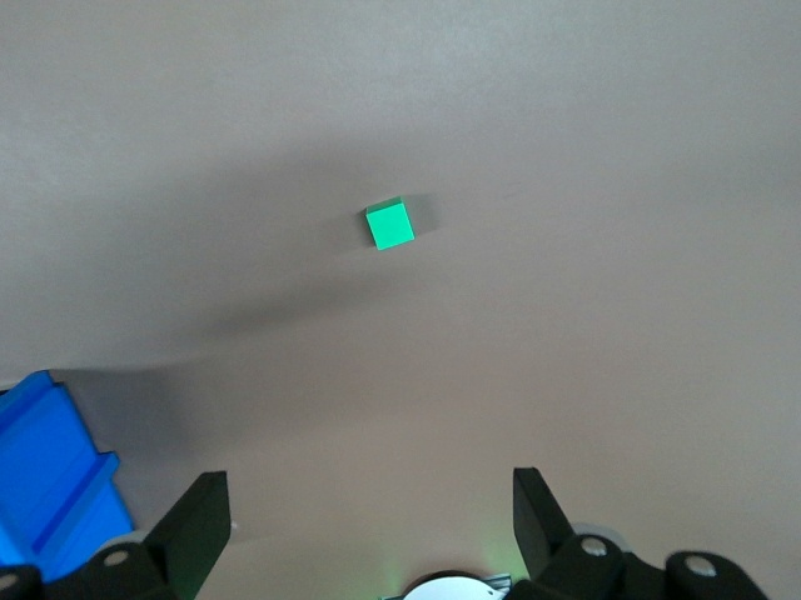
Could a parallel gripper set to 2 cm close around the bright green cube?
Answer: No
